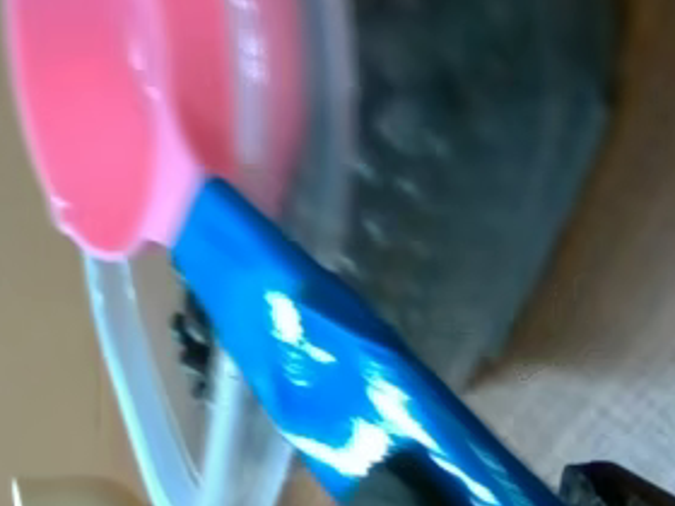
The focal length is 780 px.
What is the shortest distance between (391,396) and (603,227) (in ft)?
0.28

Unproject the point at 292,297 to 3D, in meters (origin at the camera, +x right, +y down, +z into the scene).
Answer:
(-0.005, 0.005, 0.090)

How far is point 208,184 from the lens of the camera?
10.0 cm

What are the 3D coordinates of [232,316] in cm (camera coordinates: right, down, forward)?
(-1.4, 0.8, 10.0)

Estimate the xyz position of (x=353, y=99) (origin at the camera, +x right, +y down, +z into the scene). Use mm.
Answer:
(2, -19, 100)

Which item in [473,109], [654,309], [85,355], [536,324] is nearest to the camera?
[473,109]

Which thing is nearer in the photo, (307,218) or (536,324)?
(307,218)

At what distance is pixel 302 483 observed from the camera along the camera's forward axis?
1.023 ft

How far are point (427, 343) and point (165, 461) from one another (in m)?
0.08

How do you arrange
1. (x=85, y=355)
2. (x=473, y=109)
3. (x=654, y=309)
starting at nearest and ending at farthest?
(x=473, y=109), (x=654, y=309), (x=85, y=355)

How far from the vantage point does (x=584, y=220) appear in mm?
157

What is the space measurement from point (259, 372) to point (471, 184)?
0.05 metres

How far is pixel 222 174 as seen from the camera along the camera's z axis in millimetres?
102

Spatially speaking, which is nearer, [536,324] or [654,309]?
[654,309]

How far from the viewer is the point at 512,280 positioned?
16.2 centimetres

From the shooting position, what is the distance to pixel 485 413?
0.20 metres

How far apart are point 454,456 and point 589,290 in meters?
0.09

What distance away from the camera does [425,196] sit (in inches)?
5.08

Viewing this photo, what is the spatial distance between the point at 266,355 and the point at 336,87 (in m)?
0.03

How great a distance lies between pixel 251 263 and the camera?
95 mm

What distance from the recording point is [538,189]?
14.5 centimetres

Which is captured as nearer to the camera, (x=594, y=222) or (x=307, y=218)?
(x=307, y=218)

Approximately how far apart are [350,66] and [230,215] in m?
0.02
